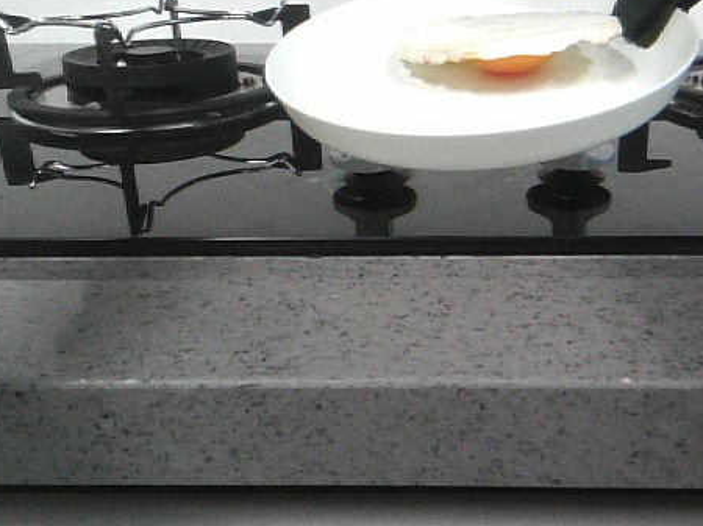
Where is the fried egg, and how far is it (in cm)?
(503, 44), 30.3 cm
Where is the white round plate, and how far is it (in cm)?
(336, 61), 37.8 cm
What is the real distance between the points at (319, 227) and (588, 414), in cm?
66.8
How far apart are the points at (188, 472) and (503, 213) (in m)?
0.638
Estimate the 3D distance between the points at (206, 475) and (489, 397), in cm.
9.5
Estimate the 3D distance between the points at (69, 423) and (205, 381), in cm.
4.6
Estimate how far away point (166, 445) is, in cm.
24.2
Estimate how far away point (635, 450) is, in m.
0.239
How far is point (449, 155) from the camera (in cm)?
26.6
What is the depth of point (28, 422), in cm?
23.8
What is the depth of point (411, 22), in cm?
40.9
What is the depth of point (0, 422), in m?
0.238
